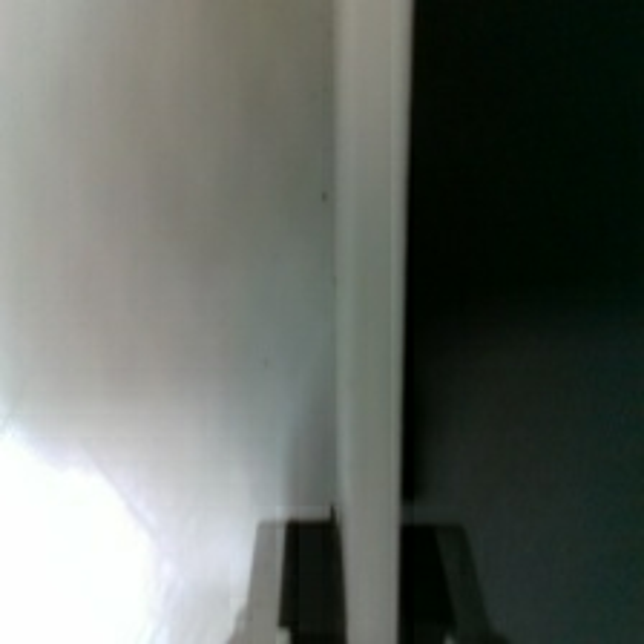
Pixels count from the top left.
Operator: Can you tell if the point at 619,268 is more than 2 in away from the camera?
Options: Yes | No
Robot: Yes
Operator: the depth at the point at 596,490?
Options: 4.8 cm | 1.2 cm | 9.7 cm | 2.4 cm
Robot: 9.7 cm
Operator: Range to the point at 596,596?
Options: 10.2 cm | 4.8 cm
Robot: 10.2 cm
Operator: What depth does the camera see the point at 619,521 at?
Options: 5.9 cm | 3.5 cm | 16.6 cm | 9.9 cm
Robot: 9.9 cm
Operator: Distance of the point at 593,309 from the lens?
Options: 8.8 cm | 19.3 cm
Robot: 8.8 cm
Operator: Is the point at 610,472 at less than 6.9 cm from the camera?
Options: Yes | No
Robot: No
